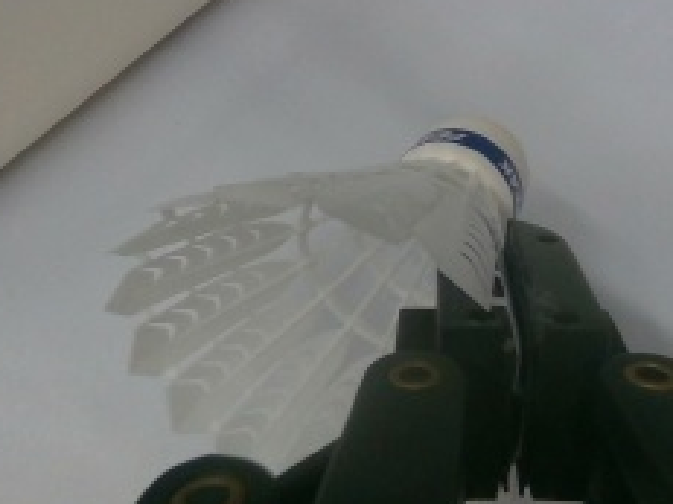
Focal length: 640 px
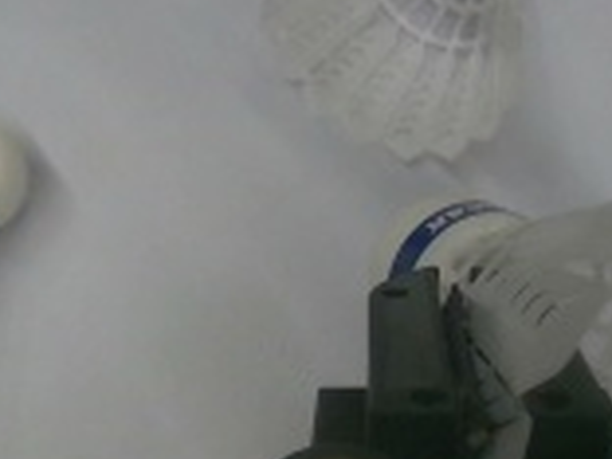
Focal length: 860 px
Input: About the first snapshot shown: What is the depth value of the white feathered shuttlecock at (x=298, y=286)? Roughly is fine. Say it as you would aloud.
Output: one hundred sixty millimetres
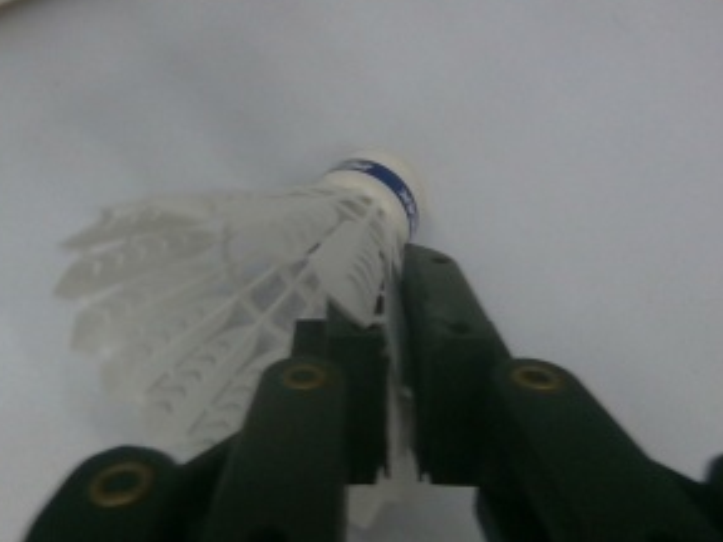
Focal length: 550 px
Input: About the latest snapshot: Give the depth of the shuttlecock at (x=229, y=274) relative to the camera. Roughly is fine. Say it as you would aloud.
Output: one hundred fourteen millimetres
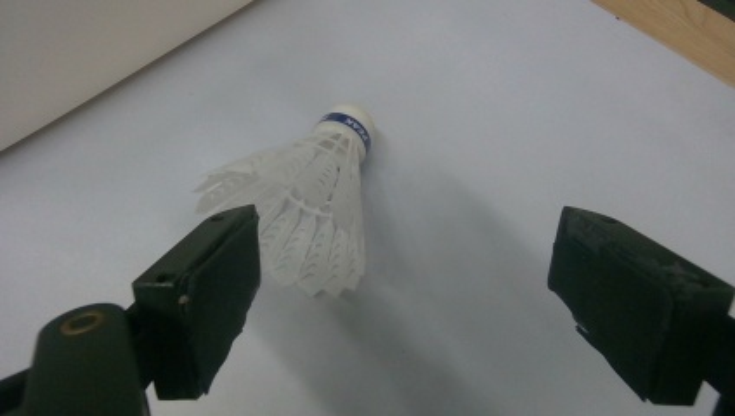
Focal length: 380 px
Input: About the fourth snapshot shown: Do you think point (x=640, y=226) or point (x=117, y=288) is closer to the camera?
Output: point (x=117, y=288)
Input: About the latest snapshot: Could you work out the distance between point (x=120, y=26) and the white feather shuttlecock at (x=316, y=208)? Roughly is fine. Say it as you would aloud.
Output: one hundred twelve millimetres
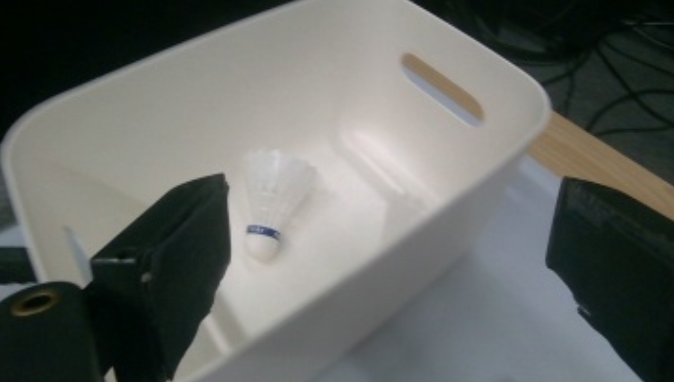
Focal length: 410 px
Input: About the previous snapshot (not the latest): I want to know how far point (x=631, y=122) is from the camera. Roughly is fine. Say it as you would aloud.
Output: two hundred five millimetres
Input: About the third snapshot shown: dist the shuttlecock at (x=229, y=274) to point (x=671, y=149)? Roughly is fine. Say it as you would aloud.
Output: one hundred fifty-five millimetres
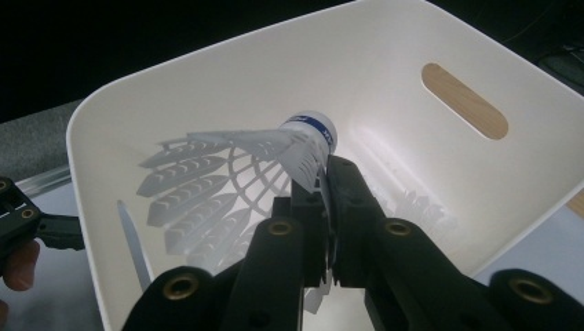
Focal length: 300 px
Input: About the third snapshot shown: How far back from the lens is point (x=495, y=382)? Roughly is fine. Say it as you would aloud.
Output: seventy-one millimetres
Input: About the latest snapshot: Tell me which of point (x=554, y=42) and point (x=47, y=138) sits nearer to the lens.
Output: point (x=47, y=138)
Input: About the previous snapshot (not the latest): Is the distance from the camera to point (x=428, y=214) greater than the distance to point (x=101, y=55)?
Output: no
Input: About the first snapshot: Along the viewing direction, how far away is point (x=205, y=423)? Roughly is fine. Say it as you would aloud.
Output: one hundred sixty-one millimetres
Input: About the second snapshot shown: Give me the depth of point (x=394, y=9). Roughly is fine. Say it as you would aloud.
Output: two hundred twenty-two millimetres
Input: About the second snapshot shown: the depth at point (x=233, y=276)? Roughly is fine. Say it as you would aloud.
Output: one hundred ninety-seven millimetres
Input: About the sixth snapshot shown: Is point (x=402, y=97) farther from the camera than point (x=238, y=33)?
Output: no
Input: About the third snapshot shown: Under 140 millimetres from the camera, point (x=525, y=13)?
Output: no
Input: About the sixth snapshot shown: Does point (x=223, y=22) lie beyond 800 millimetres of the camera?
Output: yes
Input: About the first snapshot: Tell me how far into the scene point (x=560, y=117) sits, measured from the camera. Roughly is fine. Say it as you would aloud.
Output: one hundred eighty-two millimetres
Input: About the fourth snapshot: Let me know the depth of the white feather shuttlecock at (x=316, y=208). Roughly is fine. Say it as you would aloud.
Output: one hundred sixty-two millimetres
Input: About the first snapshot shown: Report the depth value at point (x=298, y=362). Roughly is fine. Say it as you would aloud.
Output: one hundred fifty-six millimetres
